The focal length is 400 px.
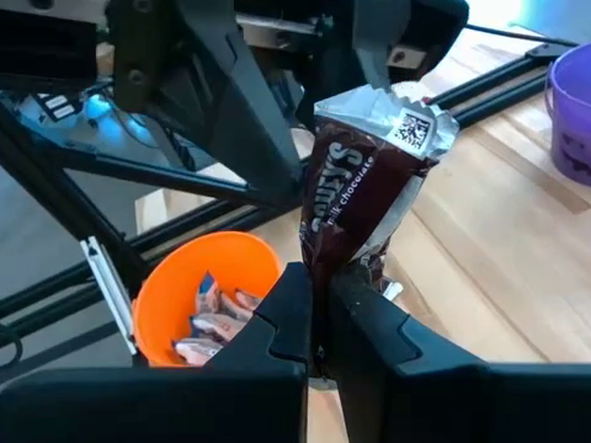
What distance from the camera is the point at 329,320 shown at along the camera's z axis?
0.10 meters

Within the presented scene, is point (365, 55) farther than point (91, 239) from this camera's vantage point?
No

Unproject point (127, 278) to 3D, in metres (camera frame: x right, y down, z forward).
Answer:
(-0.230, 0.078, 0.547)

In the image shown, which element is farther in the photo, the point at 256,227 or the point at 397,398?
the point at 256,227

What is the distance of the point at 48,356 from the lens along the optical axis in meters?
1.63

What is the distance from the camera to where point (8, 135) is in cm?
38.7

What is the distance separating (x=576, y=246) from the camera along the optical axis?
425 millimetres

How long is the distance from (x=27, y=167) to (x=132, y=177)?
0.342 ft

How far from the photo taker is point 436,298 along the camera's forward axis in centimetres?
43.1

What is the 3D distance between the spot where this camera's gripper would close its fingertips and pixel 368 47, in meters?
0.09

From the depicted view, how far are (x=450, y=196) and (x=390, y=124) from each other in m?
0.46

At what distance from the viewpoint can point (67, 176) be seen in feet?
1.46

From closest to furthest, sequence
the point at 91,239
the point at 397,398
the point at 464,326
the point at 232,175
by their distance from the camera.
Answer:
1. the point at 397,398
2. the point at 464,326
3. the point at 91,239
4. the point at 232,175

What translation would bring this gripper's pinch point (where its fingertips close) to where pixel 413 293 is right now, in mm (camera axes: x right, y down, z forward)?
(120, 61, 333)

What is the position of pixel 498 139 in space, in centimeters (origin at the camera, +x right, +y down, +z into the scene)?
(28.2, -11.4, 56.1)

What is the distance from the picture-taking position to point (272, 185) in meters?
0.11

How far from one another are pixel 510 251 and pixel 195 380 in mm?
476

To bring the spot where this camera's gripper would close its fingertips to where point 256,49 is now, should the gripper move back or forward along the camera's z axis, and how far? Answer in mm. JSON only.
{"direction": "forward", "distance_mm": 52}

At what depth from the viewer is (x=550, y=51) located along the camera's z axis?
62.1 centimetres

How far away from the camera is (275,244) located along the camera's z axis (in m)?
0.55

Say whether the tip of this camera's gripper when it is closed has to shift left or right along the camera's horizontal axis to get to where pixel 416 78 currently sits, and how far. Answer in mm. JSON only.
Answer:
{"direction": "right", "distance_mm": 52}

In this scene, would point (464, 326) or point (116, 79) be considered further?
point (464, 326)

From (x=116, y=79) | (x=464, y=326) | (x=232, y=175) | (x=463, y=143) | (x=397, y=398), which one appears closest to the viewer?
(x=397, y=398)

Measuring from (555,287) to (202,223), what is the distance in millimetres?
454

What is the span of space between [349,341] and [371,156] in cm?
4.1

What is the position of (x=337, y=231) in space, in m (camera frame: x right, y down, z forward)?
(0.010, 0.003, 0.098)

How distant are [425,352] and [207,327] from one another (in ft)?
1.23
